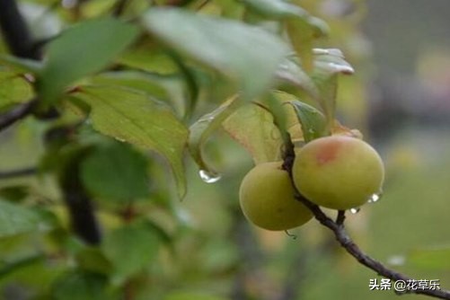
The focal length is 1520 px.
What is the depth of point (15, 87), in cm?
57.4
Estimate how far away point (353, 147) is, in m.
0.54
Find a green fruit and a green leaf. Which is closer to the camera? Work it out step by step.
Green fruit: at (338, 172), depth ≈ 53.6 cm
Green leaf: at (220, 46), depth ≈ 43.9 cm
Depths: 43.9 < 53.6
Closer to the camera: green leaf
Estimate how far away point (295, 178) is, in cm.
55.0
